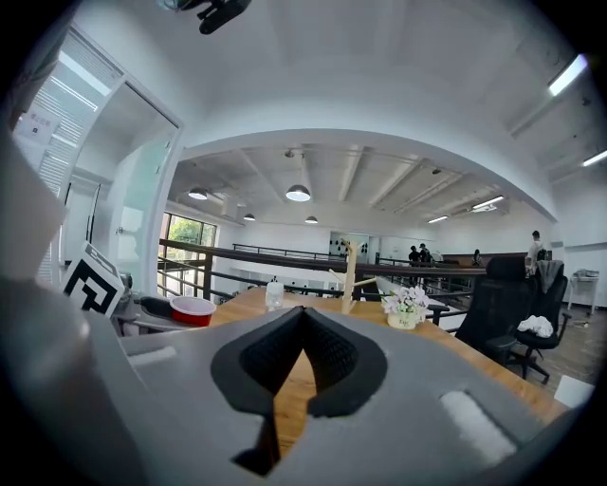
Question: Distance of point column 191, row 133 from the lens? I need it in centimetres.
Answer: That's 131.3 centimetres.

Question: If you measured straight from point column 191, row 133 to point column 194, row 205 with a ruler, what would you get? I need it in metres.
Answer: That's roughly 4.176 metres.

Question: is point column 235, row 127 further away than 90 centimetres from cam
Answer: yes

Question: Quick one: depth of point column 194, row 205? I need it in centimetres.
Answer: Its depth is about 455.8 centimetres.

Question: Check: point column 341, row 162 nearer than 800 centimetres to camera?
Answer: yes

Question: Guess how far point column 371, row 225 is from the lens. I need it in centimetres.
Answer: That's 678.1 centimetres.

